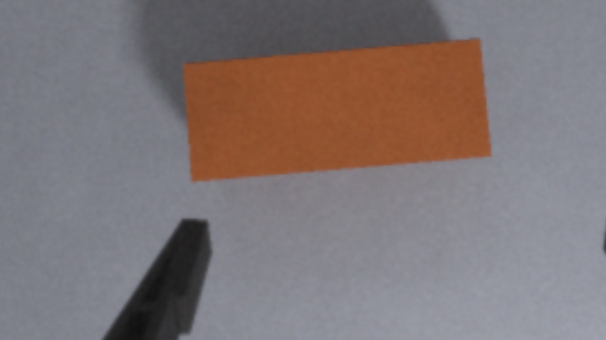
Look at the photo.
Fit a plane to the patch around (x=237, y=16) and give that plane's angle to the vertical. roughly 90°
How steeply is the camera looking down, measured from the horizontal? roughly 86°
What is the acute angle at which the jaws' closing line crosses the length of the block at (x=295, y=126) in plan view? roughly 4°
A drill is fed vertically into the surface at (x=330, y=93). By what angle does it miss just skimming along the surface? roughly 90°
